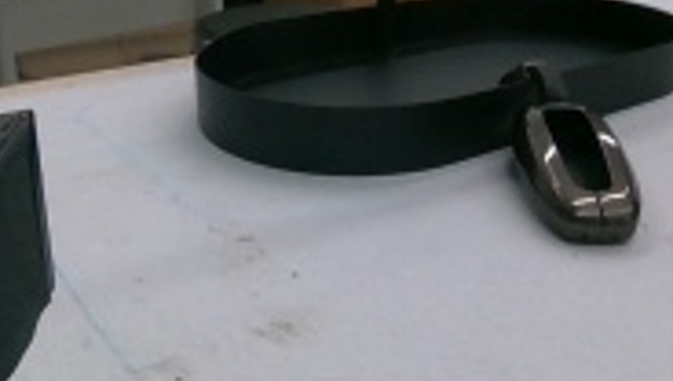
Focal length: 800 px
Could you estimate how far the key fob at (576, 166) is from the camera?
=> approx. 30 cm
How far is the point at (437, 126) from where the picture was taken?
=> approx. 33 cm
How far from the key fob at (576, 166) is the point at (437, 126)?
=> approx. 6 cm
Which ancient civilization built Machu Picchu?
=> The Inca built Machu Picchu in the 15th century.
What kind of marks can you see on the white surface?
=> It has a few brownish smudges and some faint bluish lines.
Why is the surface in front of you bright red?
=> It isn't red; the surface is white.
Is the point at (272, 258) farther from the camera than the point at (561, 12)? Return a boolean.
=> false
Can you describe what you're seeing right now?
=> I see a white, slightly marked surface with a low, curved black piece like a tray or band on it, a shiny dark key-fob-like object beside it, and a dark object at the left edge.
